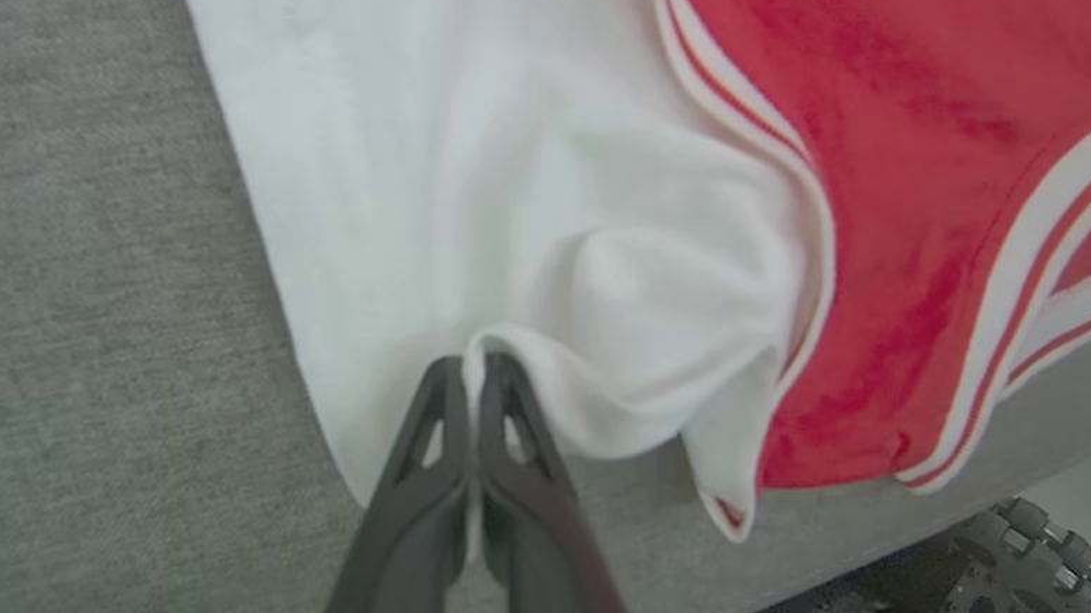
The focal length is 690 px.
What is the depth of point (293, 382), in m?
0.12
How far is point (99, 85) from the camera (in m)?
0.10
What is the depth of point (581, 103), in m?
0.12
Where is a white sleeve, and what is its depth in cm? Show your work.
Pixel: (516, 206)
Edges: (272, 263), (713, 123)
Span in the image = sqrt((713 - 272)**2 + (263 - 123)**2) = 463 px
Real span ~ 7.9 cm
Distance from the camera = focal length * real span / span in the image = 690 * 7.9 / 463 = 11.8 cm
